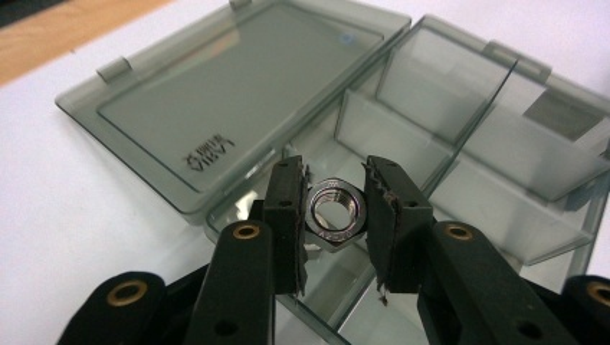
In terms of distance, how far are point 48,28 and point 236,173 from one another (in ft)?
0.862

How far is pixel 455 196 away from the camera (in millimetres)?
163

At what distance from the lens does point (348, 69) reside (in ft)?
0.747

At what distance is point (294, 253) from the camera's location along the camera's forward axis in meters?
0.079

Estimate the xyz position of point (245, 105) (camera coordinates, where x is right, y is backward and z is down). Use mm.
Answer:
(-39, -206, -44)

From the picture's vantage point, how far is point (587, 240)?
0.129m

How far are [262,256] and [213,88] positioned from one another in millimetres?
174

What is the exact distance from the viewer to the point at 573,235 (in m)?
0.133

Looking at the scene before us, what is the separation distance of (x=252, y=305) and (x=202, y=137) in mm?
154

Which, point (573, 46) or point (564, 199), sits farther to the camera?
point (573, 46)

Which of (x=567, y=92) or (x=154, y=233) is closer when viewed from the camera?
(x=154, y=233)

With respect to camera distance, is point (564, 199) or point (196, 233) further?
point (564, 199)

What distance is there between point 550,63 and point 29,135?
380 millimetres

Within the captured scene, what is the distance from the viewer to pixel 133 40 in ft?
0.776

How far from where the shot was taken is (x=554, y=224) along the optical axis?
0.136m

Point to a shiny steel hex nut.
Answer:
(335, 210)

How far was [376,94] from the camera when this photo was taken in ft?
0.706

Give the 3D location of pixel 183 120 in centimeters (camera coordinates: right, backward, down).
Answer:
(-7.6, -19.6, -3.3)
